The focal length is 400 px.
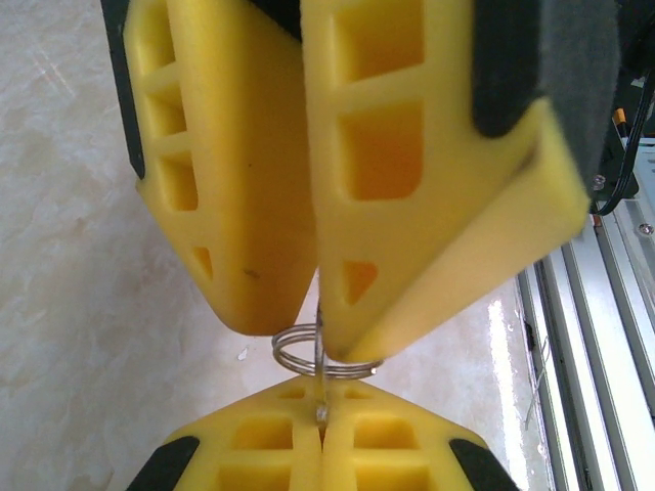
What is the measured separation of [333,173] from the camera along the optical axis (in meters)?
0.049

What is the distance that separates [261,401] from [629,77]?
36.5cm

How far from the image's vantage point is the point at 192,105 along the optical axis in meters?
0.062

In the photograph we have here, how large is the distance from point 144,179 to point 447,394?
242 millimetres

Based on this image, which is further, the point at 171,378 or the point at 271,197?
the point at 171,378

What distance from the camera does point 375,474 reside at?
0.059m

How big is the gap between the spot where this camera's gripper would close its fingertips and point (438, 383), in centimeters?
19.4

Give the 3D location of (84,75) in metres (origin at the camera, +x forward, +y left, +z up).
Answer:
(0.452, 0.269, 0.197)

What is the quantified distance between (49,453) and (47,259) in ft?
0.503

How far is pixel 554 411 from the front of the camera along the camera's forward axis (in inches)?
9.88

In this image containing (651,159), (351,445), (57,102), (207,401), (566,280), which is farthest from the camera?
(57,102)

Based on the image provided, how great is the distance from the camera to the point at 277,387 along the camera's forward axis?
0.084 metres

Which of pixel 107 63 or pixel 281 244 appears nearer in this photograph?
pixel 281 244

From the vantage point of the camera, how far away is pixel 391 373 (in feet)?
0.881

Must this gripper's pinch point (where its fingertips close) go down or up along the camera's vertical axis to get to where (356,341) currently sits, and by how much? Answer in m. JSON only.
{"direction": "up", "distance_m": 0.022}

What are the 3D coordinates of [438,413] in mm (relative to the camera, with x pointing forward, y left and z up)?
(254, -75, -105)

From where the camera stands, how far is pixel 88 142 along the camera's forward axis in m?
0.397

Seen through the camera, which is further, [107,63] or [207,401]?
[107,63]

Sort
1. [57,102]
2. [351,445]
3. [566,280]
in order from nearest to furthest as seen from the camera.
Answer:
[351,445]
[566,280]
[57,102]

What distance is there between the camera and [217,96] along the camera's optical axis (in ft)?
0.204

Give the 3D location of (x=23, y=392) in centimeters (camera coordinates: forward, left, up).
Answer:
(27.7, 20.7, -10.0)

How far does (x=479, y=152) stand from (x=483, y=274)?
19 mm

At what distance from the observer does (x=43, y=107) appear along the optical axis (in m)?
0.428

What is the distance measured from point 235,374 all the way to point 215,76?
0.805 feet

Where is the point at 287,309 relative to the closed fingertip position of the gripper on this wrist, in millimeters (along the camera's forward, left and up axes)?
(-18, 7, 23)

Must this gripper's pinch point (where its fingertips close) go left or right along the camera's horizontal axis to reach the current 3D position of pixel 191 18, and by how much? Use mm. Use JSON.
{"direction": "left", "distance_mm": 20}

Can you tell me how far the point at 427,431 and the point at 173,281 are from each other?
281mm
